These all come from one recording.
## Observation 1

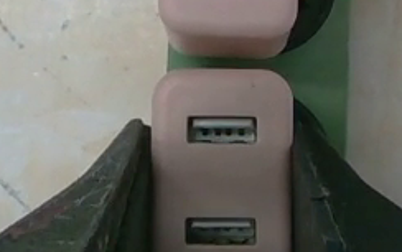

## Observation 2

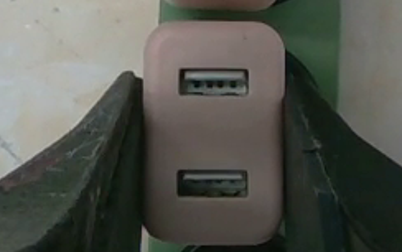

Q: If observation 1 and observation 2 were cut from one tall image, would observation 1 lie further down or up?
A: up
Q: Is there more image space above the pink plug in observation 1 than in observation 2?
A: yes
